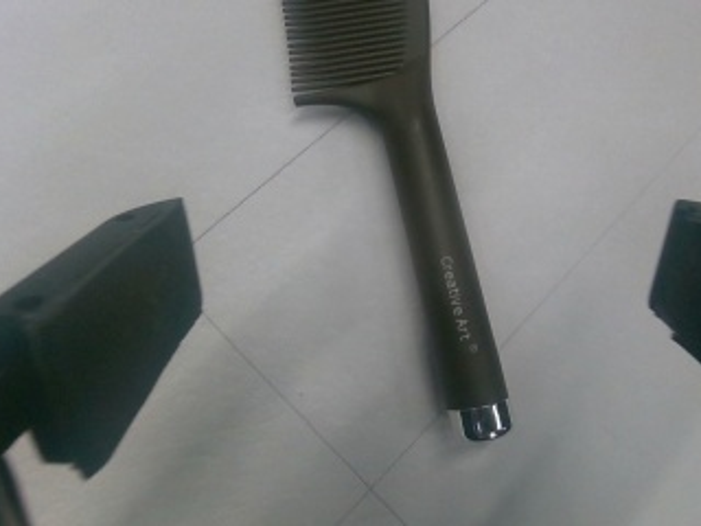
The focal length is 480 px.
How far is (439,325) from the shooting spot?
0.140 metres

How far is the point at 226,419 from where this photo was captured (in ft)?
0.479

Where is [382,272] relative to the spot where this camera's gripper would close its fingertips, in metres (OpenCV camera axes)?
(-0.004, 0.008, 0.049)

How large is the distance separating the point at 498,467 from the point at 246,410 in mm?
82

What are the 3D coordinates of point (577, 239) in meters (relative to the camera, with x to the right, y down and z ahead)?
(0.081, -0.008, 0.163)

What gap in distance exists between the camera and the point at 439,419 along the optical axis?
150 millimetres

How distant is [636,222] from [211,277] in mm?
150

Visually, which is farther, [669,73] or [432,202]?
[669,73]

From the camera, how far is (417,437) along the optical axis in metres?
0.149

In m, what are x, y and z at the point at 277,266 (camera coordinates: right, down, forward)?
(-0.023, 0.001, 0.154)

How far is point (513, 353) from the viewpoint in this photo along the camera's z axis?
155 mm

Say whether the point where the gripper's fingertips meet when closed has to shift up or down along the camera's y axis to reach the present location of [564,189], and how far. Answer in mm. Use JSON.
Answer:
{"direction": "up", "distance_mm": 22}

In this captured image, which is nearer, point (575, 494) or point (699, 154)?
point (575, 494)

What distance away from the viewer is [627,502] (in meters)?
0.151

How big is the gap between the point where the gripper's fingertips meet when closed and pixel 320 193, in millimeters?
60

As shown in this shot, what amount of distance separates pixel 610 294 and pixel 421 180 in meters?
0.081

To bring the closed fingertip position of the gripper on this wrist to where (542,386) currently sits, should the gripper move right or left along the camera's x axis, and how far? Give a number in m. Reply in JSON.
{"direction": "right", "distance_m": 0.050}

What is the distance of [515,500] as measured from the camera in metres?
0.149

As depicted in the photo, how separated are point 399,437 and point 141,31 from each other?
0.155 meters

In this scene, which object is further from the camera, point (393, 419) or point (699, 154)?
point (699, 154)

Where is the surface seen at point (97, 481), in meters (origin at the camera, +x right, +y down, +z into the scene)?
(-0.071, 0.062, 0.141)

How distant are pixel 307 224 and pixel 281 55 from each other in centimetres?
5.9

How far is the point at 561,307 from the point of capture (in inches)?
6.25

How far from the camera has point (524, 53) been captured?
0.563ft

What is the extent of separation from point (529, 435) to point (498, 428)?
2.5 centimetres
